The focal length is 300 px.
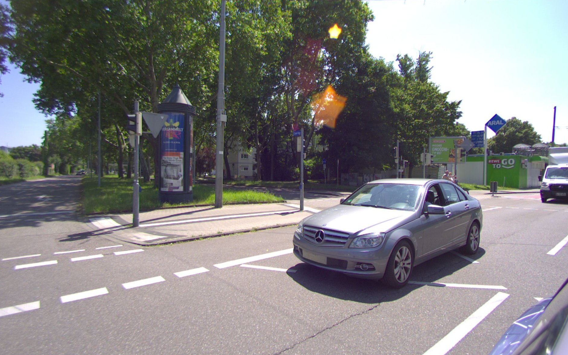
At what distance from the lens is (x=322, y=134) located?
35.0 metres

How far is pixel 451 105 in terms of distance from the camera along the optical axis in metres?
32.8

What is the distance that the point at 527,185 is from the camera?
36180 mm

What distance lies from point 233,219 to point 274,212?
7.97ft

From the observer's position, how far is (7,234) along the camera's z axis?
24.7 feet

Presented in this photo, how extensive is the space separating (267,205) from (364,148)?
819 inches

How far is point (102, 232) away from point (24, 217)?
14.5 ft

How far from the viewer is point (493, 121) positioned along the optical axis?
3373cm

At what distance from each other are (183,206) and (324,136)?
24.5m

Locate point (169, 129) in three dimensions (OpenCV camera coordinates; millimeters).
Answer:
(-5097, -2056, 13282)

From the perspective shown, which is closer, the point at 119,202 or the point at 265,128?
the point at 119,202

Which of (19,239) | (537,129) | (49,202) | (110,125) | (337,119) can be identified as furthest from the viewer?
(537,129)

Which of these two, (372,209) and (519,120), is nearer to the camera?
(372,209)

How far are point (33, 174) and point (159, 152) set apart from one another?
2405 inches

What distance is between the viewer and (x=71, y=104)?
35.0 m

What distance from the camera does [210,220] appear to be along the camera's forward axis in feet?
32.7

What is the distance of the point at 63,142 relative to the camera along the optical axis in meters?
62.8

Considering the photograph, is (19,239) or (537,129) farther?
(537,129)

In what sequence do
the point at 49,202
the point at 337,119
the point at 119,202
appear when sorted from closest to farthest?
the point at 119,202, the point at 49,202, the point at 337,119

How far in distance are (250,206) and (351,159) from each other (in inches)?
760

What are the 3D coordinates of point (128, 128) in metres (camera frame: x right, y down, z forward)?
(-4.43, -1.35, 8.50)

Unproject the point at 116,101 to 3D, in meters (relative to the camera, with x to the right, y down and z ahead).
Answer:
(-11.25, -4.90, 20.08)

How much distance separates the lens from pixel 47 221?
30.7ft
